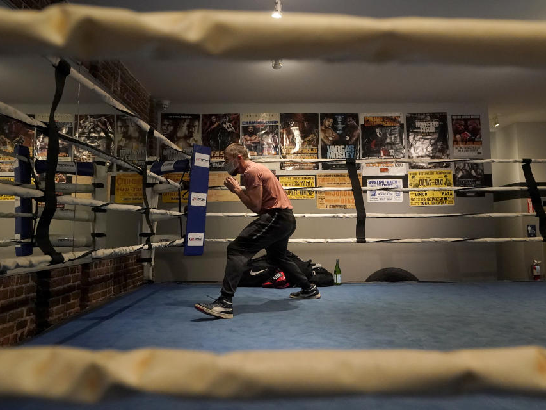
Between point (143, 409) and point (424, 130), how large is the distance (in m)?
4.41

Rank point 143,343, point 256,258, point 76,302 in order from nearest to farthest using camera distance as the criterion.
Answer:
point 143,343 < point 76,302 < point 256,258

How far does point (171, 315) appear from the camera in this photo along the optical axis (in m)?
1.97

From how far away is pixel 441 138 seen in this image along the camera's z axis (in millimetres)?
4281

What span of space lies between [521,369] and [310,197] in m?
3.86

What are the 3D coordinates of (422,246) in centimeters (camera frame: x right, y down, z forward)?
(192, 54, 417)

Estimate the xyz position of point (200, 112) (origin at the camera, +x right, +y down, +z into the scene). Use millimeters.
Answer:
(-954, -1226, 4403)

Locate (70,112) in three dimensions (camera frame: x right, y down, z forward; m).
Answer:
(-1.42, -0.65, 2.35)

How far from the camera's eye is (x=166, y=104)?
4260 mm

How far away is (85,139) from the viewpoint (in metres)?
2.67

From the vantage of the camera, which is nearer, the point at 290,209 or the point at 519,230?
the point at 290,209

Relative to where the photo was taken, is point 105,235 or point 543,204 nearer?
point 105,235

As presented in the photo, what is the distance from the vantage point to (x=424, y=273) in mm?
4116

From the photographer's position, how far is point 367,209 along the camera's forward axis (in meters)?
4.21

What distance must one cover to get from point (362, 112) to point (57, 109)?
3.42 meters

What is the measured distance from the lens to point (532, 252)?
4642mm

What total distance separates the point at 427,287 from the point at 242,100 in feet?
10.1

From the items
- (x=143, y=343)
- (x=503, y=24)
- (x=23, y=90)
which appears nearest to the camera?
(x=503, y=24)

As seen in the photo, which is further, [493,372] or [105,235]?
[105,235]

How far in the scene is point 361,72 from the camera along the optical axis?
3484 millimetres

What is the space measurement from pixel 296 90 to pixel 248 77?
66 cm

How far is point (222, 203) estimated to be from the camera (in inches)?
166

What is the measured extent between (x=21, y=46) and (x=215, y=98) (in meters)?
3.97
